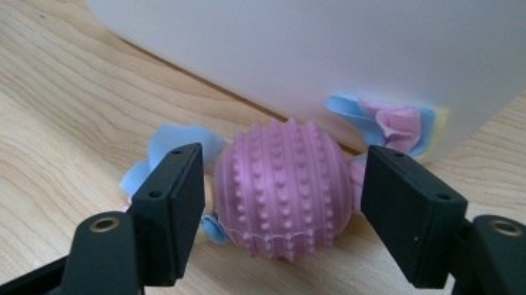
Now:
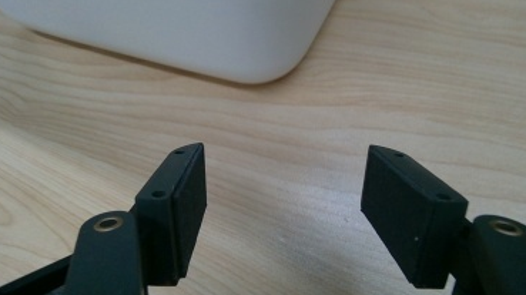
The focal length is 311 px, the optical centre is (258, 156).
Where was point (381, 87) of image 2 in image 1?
out of view
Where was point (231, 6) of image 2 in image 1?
[430, 104]
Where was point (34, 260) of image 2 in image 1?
out of view
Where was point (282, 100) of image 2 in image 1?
hidden
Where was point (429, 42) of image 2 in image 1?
out of view
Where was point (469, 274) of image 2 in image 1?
on the gripper
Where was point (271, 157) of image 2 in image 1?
hidden
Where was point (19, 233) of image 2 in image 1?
out of view
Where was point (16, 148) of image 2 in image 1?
[108, 191]
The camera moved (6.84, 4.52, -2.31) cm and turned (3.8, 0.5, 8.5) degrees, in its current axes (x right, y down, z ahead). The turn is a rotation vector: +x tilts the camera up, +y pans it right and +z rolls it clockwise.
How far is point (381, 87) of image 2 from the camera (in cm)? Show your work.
Same point in image 1: out of view, so can't triangulate
Depth ≈ 17.7 cm
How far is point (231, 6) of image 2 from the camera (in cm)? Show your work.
Same point in image 1: (430, 104)
Lens distortion: small
Corrected for the turn = (430, 104) rotated by (-3.8, -0.5, -8.5) degrees = (417, 101)
Shift in x = 417 - 231 = 186 px
Pixels from centre = 417 - 258 = 159 px
Depth = (focal length × move right - pixels from centre × move ahead) / shift = (311 × 6.84 - 159 × (-2.31)) / 186 = (2127.24 - (-367.29)) / 186 = 2494.53 / 186 = 13.4 cm
